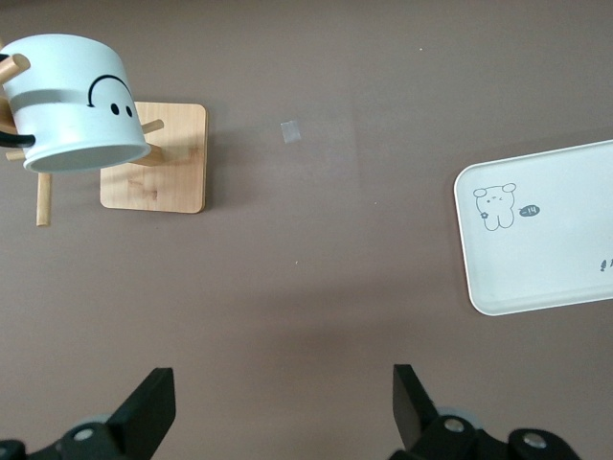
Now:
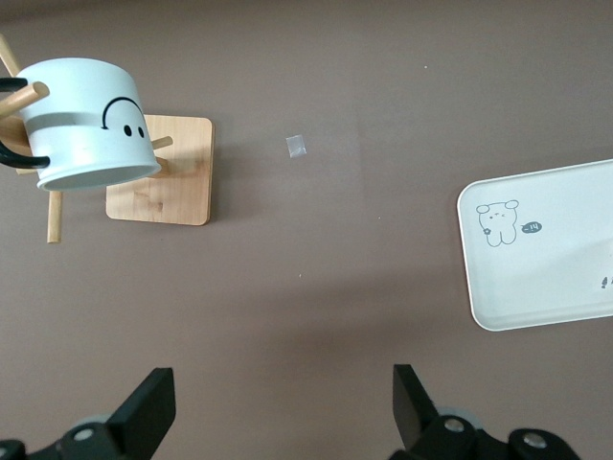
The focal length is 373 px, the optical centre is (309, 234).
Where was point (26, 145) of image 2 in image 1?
[11, 124]
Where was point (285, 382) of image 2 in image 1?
[283, 370]
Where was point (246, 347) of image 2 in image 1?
[243, 335]
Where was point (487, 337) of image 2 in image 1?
[485, 323]
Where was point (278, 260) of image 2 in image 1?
[274, 247]
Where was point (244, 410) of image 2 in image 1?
[242, 399]
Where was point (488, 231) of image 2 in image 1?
[486, 215]
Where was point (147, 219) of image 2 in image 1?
[141, 208]
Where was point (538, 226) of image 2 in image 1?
[536, 209]
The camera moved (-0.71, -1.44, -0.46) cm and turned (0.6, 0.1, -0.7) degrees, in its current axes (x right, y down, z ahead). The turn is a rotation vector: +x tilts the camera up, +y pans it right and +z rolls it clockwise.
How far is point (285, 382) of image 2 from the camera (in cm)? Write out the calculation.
Same point in image 1: (283, 370)
Lens distortion: small
Without the rotation = (283, 370) rotated by (-0.6, -0.1, 0.7) degrees = (281, 374)
Shift in y = 374 - 382 = -8 px, too small to triangulate
Depth by eye ≈ 57.2 cm
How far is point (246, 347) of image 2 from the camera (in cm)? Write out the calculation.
Same point in image 1: (243, 335)
Lens distortion: small
Without the rotation = (243, 335) rotated by (-0.6, -0.1, 0.7) degrees = (241, 338)
Shift in y = 338 - 347 = -9 px, too small to triangulate
Depth by eye ≈ 57.3 cm
